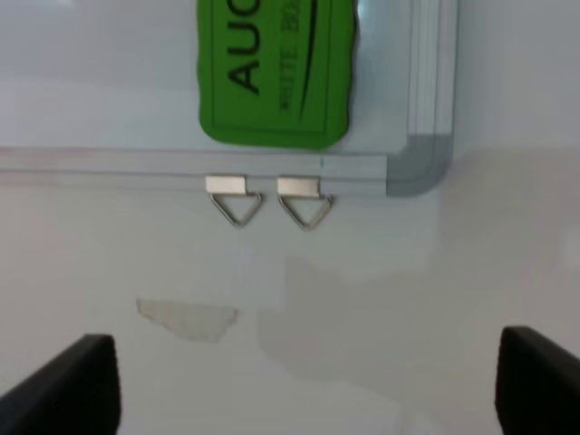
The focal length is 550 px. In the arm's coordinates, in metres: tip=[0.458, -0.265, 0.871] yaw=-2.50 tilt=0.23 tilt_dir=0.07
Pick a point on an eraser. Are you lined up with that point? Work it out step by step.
Eraser: pixel (275, 62)
Going straight down, the gripper lands at: (346, 199)
Error right in the image ~ -0.030 m
Error up in the image ~ 0.061 m
Image right, in the arm's axes = (cos(yaw), sin(yaw)) = (cos(-2.50), sin(-2.50)) = (-0.801, -0.598)
Image up, in the arm's axes = (-sin(yaw), cos(yaw)) = (0.598, -0.801)
Move = error right * image right + error up * image up = -0.030 * (-0.801, -0.598) + 0.061 * (0.598, -0.801) = (0.061, -0.031) m
New position = tip + move = (0.458, -0.265) + (0.061, -0.031) = (0.519, -0.296) m
Distance to move = sqrt(0.061**2 + (-0.031)**2) = 0.068 m
Lined up (within 0.02 m)? 0.068 >= 0.02, so no
